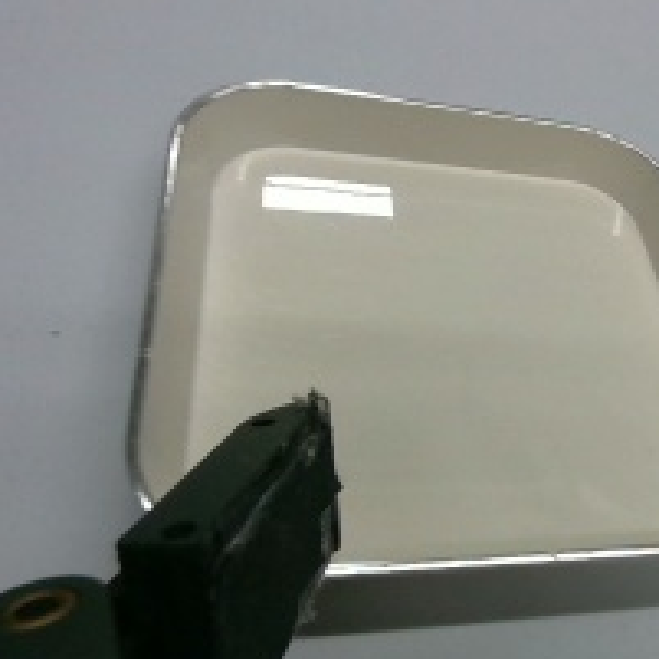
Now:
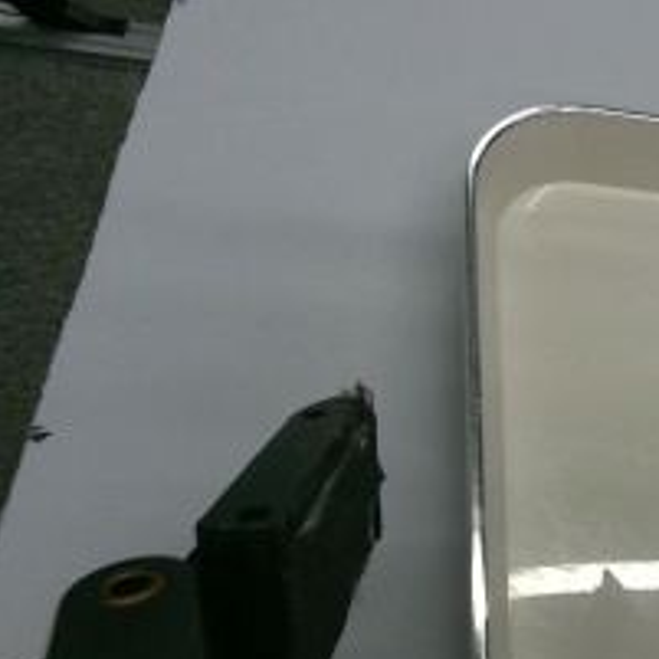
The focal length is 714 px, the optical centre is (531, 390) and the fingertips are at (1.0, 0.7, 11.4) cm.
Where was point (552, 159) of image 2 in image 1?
[257, 128]
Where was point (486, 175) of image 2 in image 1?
[188, 145]
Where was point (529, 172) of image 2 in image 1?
[236, 140]
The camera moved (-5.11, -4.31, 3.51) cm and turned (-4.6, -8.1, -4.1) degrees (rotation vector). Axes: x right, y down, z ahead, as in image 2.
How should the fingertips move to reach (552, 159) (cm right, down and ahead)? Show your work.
Same point in image 1: (257, 128)
Lens distortion: small
Without the rotation = (257, 128) rotated by (4.6, 8.1, 4.1) degrees = (381, 58)
Shift in x = 381 - 552 = -171 px
Pixels from centre = 381 - 531 = -150 px
Depth = (focal length × move right - pixels from centre × move ahead) / shift = (714 × (-5.11) - (-150) × 3.51) / (-171) = (-3648.54 - (-526.5)) / (-171) = -3122.04 / (-171) = 18.3 cm
Right of the camera = (x - centre x) × depth / focal length = (552 - 531) × 18.3 / 714 = 0.5 cm
Down from the camera = (y - centre y) × depth / focal length = (159 - 390) × 18.3 / 714 = -5.9 cm
Offset = (right, down, depth) - fingertips = (0.5, -5.9, 18.3) - (1.0, 0.7, 11.4) = (-0.5, -6.6, 6.9) cm
Between the fingers? no
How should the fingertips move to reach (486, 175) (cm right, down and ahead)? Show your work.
Same point in image 1: (188, 145)
Lens distortion: small
Without the rotation = (188, 145) rotated by (4.6, 8.1, 4.1) degrees = (316, 74)
Shift in x = 316 - 486 = -170 px
Pixels from centre = 316 - 531 = -215 px
Depth = (focal length × move right - pixels from centre × move ahead) / shift = (714 × (-5.11) - (-215) × 3.51) / (-170) = (-3648.54 - (-754.65)) / (-170) = -2893.89 / (-170) = 17.0 cm
Right of the camera = (x - centre x) × depth / focal length = (486 - 531) × 17.0 / 714 = -1.1 cm
Down from the camera = (y - centre y) × depth / focal length = (175 - 390) × 17.0 / 714 = -5.1 cm
Offset = (right, down, depth) - fingertips = (-1.1, -5.1, 17.0) - (1.0, 0.7, 11.4) = (-2.1, -5.8, 5.6) cm
Between the fingers? no
